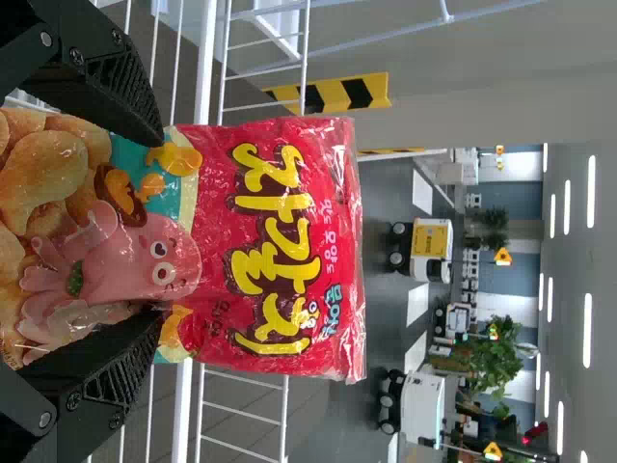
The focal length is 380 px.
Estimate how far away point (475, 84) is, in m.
1.193
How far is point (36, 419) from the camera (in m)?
0.099
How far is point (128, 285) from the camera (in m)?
0.169
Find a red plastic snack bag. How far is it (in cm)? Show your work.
Location: (277, 299)
Edge pixels: (270, 121), (271, 371)
Size in the image = √((271 − 270)² + (371 − 121)²) = 250 px
Real size ≈ 12.9 cm
Distance = focal length × real size ÷ size in the image = 380 × 12.9 ÷ 250 = 19.6 cm
